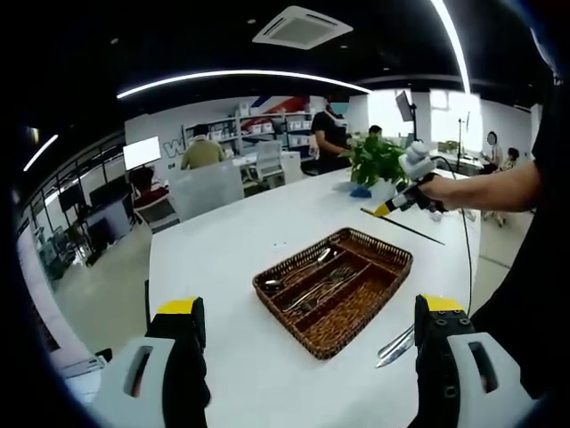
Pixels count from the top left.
<question>How far away from the viewer does the spot at [149, 289] sit? No need to be exact. Don't use digits.</question>
<answer>Seventeen inches.</answer>
<question>how far away is the spot at [346, 175] from the camera in this shot
No need to be exact. Don't use digits.</question>
<answer>Fifty-six inches.</answer>
<question>Kindly provide the distance between the spot at [223, 212] and the spot at [346, 175]. No need to be exact. Don't use digits.</question>
<answer>Thirty-eight inches.</answer>
<question>Range to the spot at [223, 212]? No need to be exact. Don't use digits.</question>
<answer>Thirty-eight inches.</answer>
<question>Which is farther out, the spot at [271, 220] or the spot at [234, 366]?</question>
<answer>The spot at [271, 220].</answer>
<question>How much distance separates the camera from the spot at [381, 102]? No need to be exact. Don't use digits.</question>
<answer>One hundred seventy-nine inches.</answer>
<question>Can you estimate how far the spot at [381, 102] is from the spot at [271, 220]? No need to be exact. Don't use digits.</question>
<answer>Two hundred twenty-five inches.</answer>
<question>Estimate the true distance between the spot at [144, 218] and the spot at [149, 289]. No need to be exact. Don't use digits.</question>
<answer>Fifty-nine inches.</answer>
